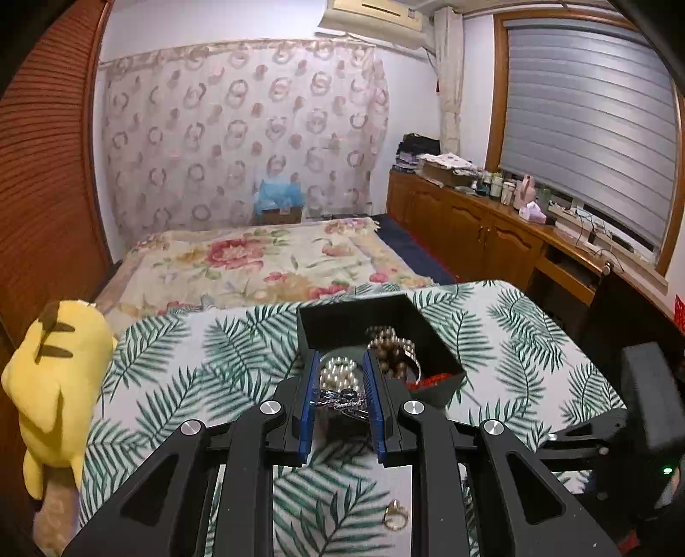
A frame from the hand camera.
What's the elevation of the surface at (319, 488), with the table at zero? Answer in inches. 0.0
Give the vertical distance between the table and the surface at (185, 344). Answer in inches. 0.0
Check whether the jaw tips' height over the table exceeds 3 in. Yes.
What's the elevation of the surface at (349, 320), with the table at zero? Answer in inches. 1.3
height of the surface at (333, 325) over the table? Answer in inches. 1.2
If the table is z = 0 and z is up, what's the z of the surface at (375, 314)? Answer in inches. 1.4
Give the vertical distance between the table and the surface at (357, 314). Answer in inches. 1.5
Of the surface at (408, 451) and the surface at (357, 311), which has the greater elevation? surface at (408, 451)
